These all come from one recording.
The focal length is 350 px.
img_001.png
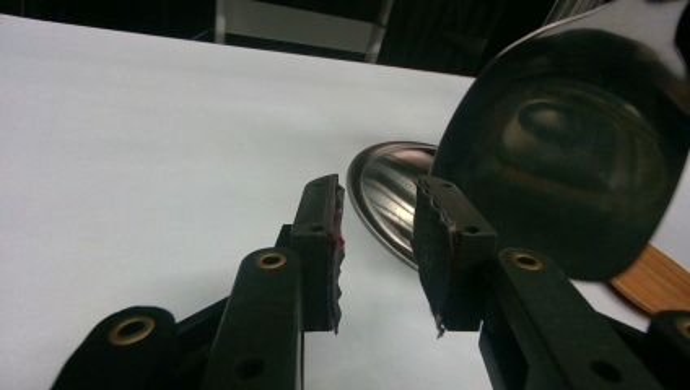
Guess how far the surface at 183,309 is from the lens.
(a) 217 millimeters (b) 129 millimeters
b
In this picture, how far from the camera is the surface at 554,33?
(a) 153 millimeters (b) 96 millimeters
a
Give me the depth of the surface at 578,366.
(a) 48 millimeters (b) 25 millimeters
a
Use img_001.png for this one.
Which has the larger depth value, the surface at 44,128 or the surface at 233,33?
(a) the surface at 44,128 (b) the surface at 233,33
b
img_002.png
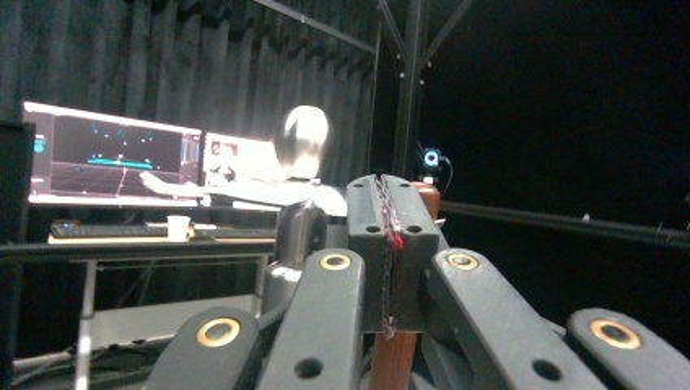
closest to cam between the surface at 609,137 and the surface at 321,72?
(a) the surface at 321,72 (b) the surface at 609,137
b
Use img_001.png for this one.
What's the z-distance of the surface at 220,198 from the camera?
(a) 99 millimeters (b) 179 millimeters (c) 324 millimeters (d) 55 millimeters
b
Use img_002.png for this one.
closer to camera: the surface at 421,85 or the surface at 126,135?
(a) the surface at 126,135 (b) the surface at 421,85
a
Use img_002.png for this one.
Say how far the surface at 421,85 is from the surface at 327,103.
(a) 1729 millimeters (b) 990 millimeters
b
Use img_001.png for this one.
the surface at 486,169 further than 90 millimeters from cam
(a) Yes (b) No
a
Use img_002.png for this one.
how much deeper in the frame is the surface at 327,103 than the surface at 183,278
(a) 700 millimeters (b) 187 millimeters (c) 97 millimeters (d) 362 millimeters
a
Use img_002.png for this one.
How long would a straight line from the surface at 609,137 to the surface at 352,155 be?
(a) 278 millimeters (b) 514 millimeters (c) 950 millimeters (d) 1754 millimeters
d
